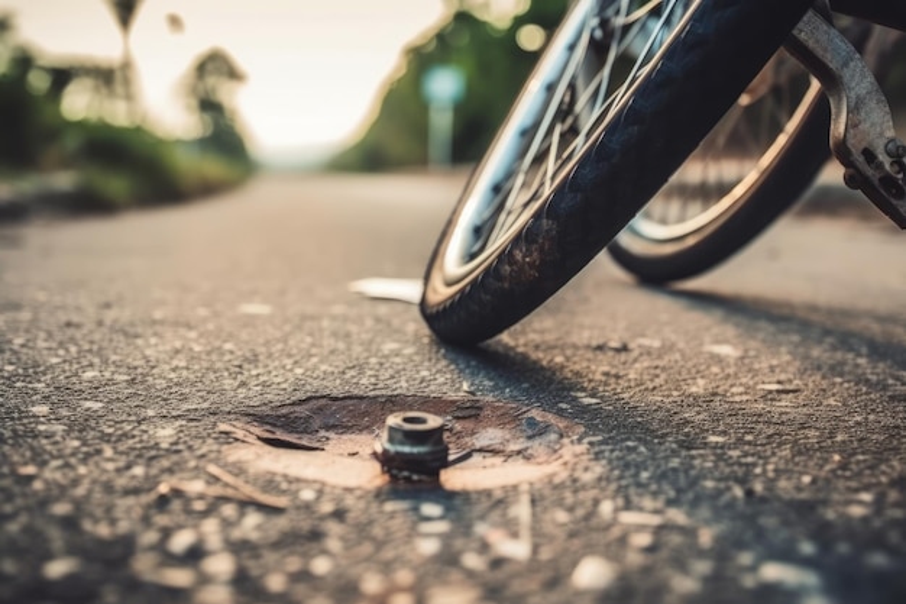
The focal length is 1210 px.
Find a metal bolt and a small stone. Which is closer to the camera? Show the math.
Metal bolt: pixel (413, 446), depth: about 36.8 cm
Small stone: pixel (788, 575), depth: about 32.5 cm
Compare the depths: 32.5 < 36.8
Closer: small stone
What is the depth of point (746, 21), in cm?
39.5
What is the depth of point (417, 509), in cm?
35.2
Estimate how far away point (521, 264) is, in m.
0.443
